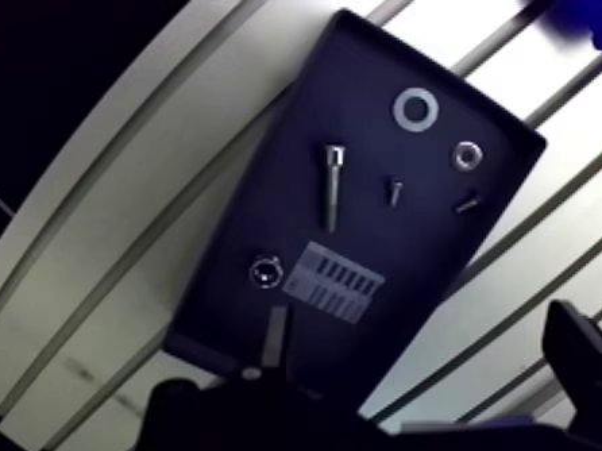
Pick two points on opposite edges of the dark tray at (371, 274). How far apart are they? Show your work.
Real size ≈ 12.9 cm
Edges: (246, 173), (443, 293)
Size in pixels = √((443 − 246)² + (293 − 173)²) = 231 px
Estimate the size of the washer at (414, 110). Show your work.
Real size ≈ 2.3 cm
Edges: (393, 110), (438, 110)
Size in pixels = 438 − 393 = 45 px
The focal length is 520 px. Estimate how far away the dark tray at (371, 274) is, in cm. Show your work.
Distance = focal length × real size ÷ size in pixels = 520 × 12.9 ÷ 231 = 29.0 cm
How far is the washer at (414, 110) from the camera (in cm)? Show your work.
Distance = focal length × real size ÷ size in pixels = 520 × 2.3 ÷ 45 = 26.6 cm
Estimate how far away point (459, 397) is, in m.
0.353
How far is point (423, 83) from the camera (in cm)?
25.5
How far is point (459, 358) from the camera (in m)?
0.344
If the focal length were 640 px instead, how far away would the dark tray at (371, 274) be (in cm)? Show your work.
Distance = focal length × real size ÷ size in pixels = 640 × 12.9 ÷ 231 = 35.7 cm
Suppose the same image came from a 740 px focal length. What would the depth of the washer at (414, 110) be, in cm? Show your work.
Distance = focal length × real size ÷ size in pixels = 740 × 2.3 ÷ 45 = 37.8 cm
